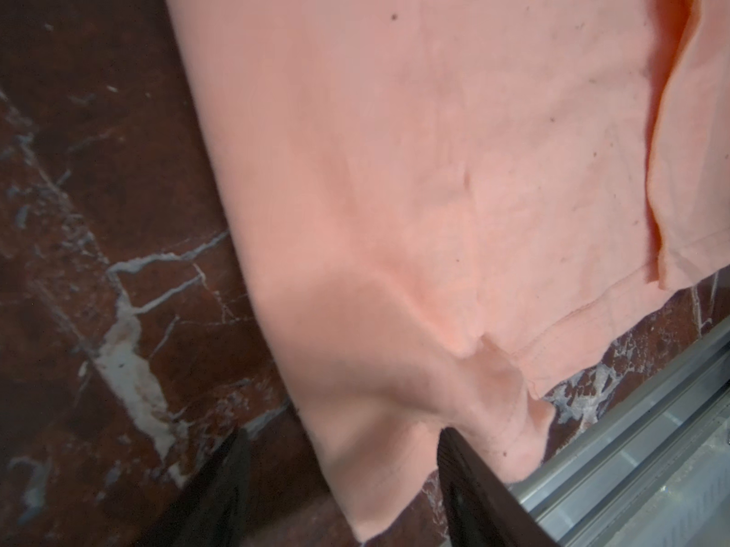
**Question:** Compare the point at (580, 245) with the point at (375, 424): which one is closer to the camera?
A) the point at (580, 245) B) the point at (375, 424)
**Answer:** B) the point at (375, 424)

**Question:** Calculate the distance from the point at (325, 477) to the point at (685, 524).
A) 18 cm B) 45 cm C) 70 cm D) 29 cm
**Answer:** D) 29 cm

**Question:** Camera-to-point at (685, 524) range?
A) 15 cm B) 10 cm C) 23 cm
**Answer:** C) 23 cm

